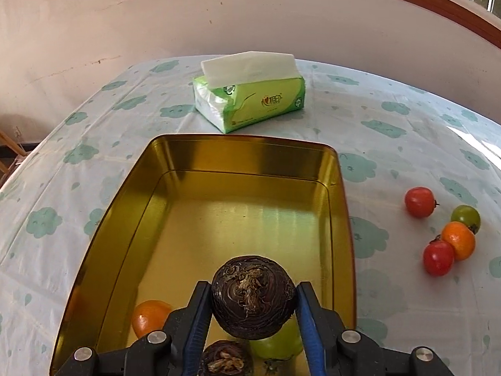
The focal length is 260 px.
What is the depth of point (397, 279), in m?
0.19
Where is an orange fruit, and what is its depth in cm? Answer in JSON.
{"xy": [457, 234], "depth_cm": 17.9}
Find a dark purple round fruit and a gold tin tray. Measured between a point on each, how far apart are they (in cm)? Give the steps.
Dark purple round fruit: at (255, 297), depth ~ 9.8 cm
Gold tin tray: at (202, 200), depth ~ 24.0 cm
Offset across the image ~ 7.2 cm
Depth offset = 24.0 - 9.8 = 14.2 cm
Straight-line distance = sqrt(offset across the image**2 + depth offset**2) = sqrt(7.2**2 + 14.2**2) = 15.9 cm
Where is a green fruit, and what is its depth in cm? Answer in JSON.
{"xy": [464, 213], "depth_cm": 19.7}
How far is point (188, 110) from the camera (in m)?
0.35
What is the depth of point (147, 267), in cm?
19.8
